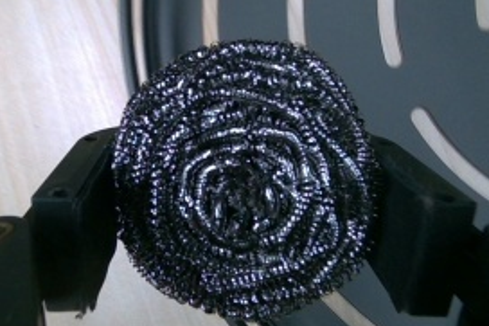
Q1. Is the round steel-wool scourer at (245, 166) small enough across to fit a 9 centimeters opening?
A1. Yep.

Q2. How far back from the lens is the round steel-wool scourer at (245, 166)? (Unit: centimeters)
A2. 6.7 centimeters.

